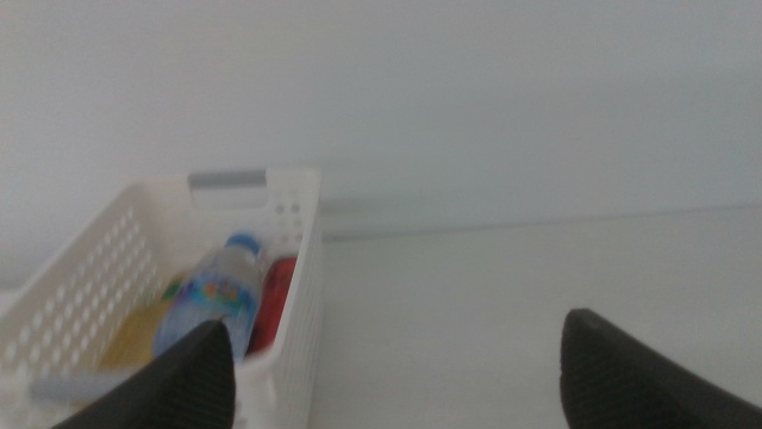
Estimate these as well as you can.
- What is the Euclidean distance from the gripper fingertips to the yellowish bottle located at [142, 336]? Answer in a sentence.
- The distance from the fingertips to the yellowish bottle located at [142, 336] is 39.7 centimetres.
